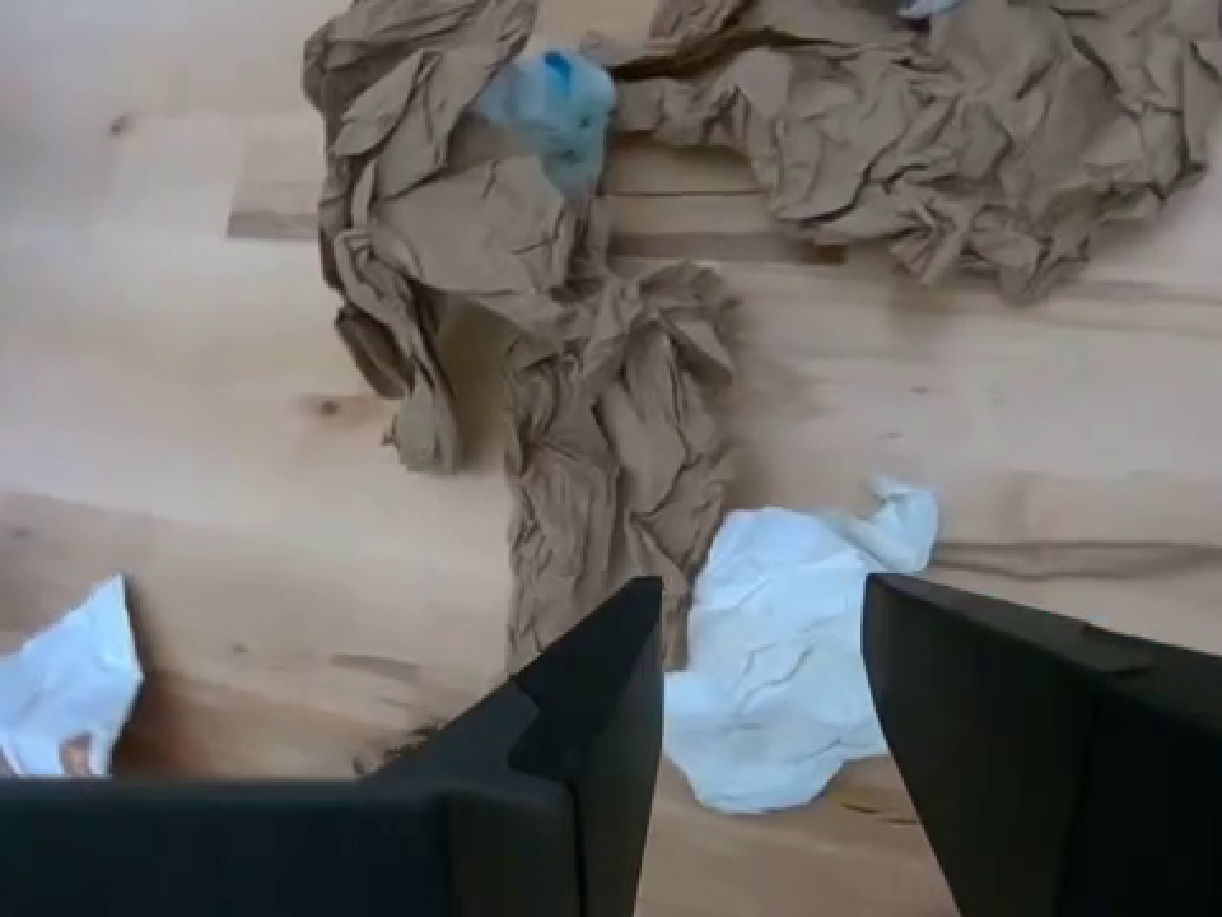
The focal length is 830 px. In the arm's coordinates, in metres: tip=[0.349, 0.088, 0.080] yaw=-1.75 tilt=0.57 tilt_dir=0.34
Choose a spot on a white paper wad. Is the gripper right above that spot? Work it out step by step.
White paper wad: at (772, 648)
Spot straight below the gripper: (835, 591)
Error right in the image ~ -0.013 m
Error up in the image ~ -0.013 m
Image right, in the arm's axes = (cos(yaw), sin(yaw)) = (cos(-1.75), sin(-1.75)) = (-0.178, -0.984)
Image up, in the arm's axes = (-sin(yaw), cos(yaw)) = (0.984, -0.178)
Move = error right * image right + error up * image up = -0.013 * (-0.178, -0.984) + (-0.013) * (0.984, -0.178) = (-0.010, 0.015) m
Goal = tip + move = (0.349, 0.088) + (-0.010, 0.015) = (0.339, 0.103) m
Length of the move = sqrt((-0.010)**2 + 0.015**2) = 0.018 m
Lined up (within 0.02 m)? 0.018 < 0.02, so yes
